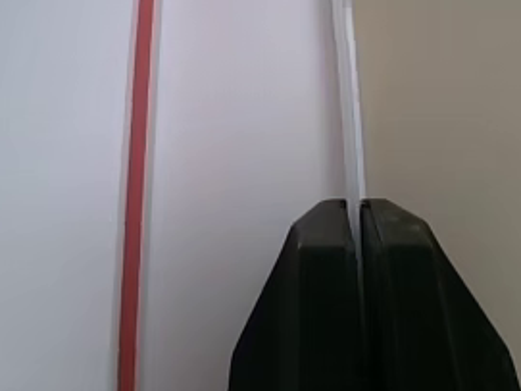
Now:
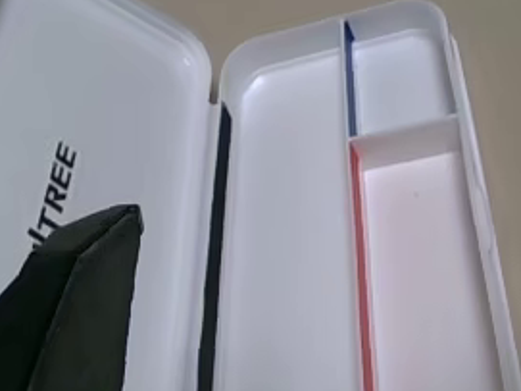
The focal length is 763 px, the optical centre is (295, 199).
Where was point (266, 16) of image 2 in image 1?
out of view
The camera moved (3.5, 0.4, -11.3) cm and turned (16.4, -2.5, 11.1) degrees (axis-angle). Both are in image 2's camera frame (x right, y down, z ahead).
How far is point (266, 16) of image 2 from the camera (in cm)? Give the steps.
In image 1: out of view, so can't triangulate
Depth by eye: about 32.5 cm
